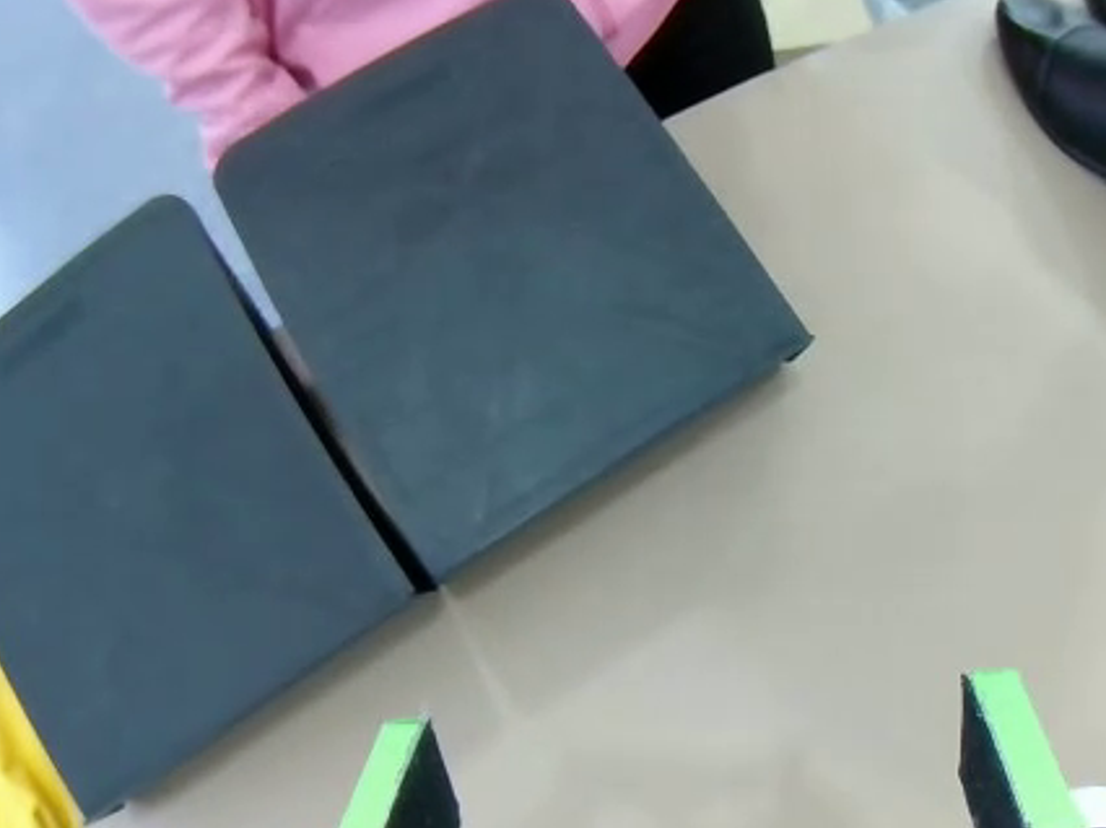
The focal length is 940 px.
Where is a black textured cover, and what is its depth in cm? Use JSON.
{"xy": [515, 289], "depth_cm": 44.4}
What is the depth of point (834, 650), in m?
0.460
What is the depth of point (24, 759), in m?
0.722
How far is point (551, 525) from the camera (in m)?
0.488
